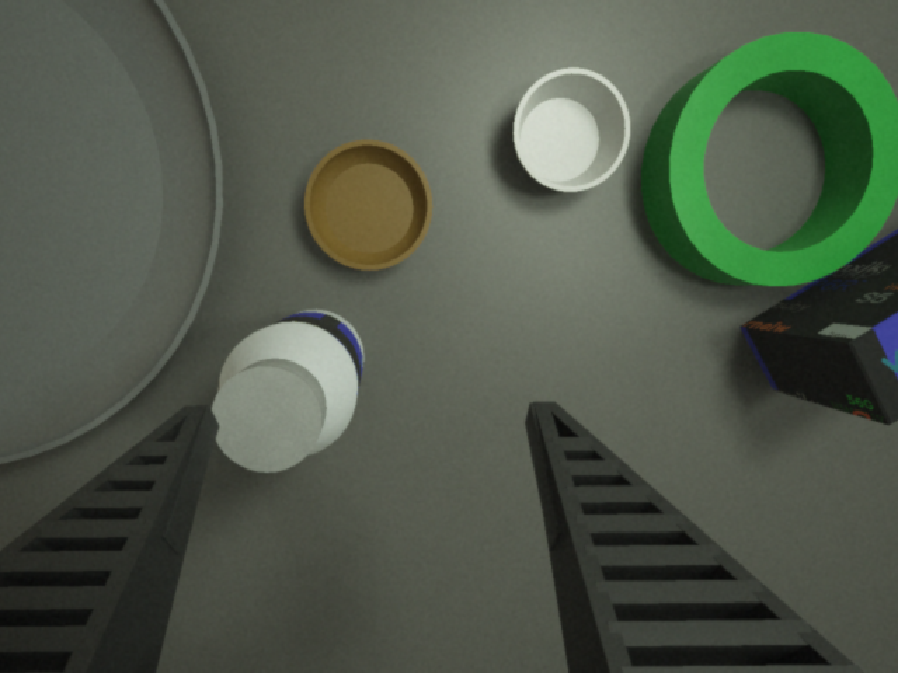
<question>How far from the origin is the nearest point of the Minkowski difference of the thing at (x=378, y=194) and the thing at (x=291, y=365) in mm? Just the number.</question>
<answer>23</answer>
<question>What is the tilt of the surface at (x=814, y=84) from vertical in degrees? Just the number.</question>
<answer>0</answer>
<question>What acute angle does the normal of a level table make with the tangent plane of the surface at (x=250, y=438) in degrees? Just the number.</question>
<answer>90</answer>
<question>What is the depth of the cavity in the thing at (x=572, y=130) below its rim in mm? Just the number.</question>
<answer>16</answer>
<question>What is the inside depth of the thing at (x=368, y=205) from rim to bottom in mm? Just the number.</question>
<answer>10</answer>
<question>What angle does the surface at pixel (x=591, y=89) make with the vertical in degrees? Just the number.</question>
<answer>17</answer>
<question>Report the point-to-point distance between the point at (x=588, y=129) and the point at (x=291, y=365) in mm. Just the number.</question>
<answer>178</answer>
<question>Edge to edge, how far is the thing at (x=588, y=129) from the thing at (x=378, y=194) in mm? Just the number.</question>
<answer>40</answer>
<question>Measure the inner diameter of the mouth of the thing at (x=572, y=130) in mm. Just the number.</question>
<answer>47</answer>
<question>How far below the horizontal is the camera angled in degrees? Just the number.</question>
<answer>80</answer>
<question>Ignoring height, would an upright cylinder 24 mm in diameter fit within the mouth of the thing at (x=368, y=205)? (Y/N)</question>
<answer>Y</answer>
